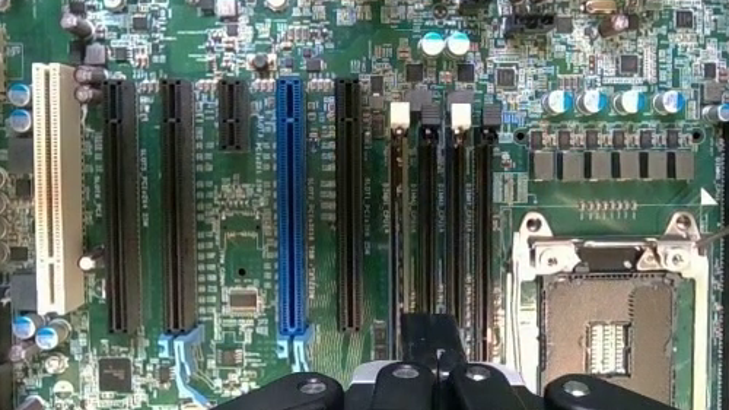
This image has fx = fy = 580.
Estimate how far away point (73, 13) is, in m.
0.197
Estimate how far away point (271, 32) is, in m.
0.208
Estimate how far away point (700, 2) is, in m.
0.212
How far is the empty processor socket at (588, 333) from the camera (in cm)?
21.9
